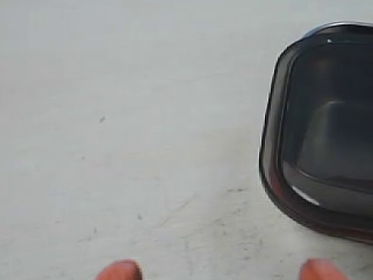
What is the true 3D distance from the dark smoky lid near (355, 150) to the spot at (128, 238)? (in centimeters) Approx. 16.9 centimeters.
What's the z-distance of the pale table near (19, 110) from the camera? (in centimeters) Approx. 45.2 centimeters.
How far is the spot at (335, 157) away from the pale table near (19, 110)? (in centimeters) Approx. 24.2 centimeters.
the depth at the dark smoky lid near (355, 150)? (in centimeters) Approx. 39.9 centimeters.
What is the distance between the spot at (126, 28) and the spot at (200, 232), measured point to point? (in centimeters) Approx. 23.5 centimeters.
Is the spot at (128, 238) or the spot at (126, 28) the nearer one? The spot at (128, 238).
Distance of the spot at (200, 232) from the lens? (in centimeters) Approx. 36.2 centimeters.
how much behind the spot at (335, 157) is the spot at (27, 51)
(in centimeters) Approx. 11.0 centimeters.
